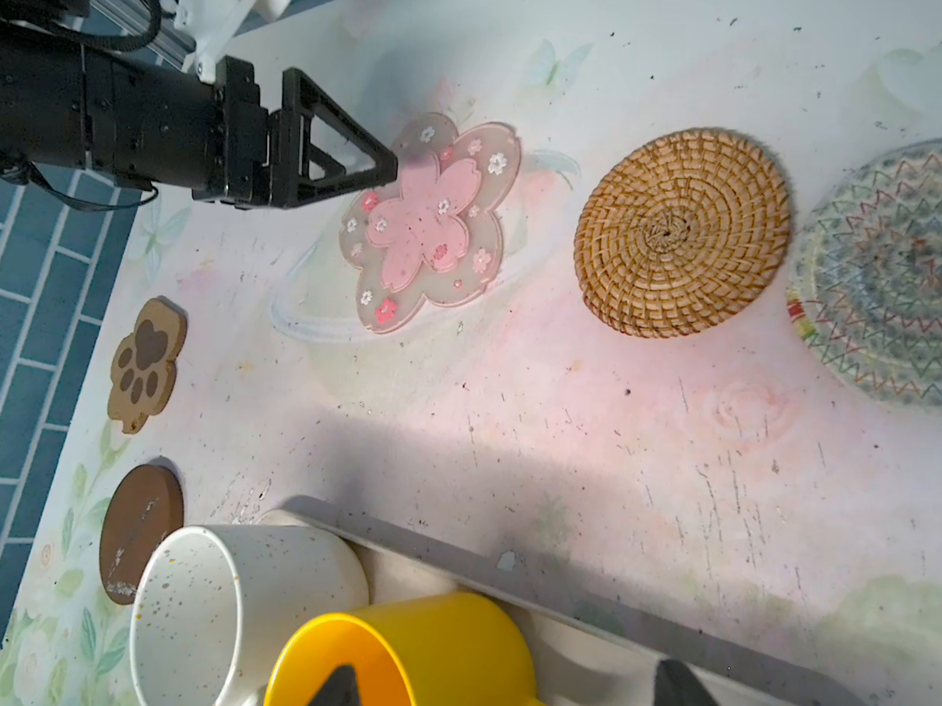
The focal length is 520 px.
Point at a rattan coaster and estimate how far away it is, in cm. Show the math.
Position in the image: (682, 232)
Edge pixels: (576, 233), (789, 233)
Size in the image = 789 - 576 = 213 px
True size: about 10.7 cm
Depth = focal length * true size / size in the image = 520 * 10.7 / 213 = 26.1 cm
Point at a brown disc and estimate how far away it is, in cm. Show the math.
Position in the image: (142, 517)
Edge pixels: (102, 580), (171, 472)
Size in the image = sqrt((171 - 102)^2 + (580 - 472)^2) = 128 px
True size: about 11.5 cm
Depth = focal length * true size / size in the image = 520 * 11.5 / 128 = 46.7 cm
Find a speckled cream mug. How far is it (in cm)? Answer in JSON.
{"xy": [184, 633], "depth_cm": 29.2}
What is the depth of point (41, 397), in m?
0.606
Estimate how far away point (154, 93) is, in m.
0.264
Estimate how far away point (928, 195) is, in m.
0.223
